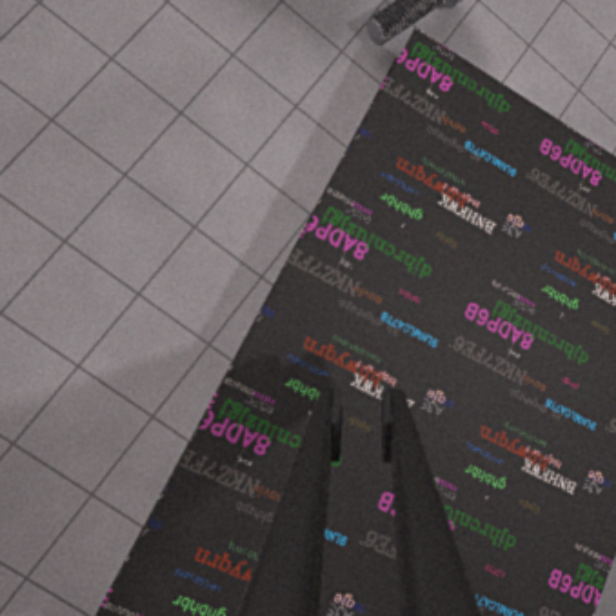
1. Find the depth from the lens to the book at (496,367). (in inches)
Close to 6.8 inches.
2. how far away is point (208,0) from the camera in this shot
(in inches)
It's roughly 6.9 inches from the lens.
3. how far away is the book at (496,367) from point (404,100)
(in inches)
They're about 4.1 inches apart.
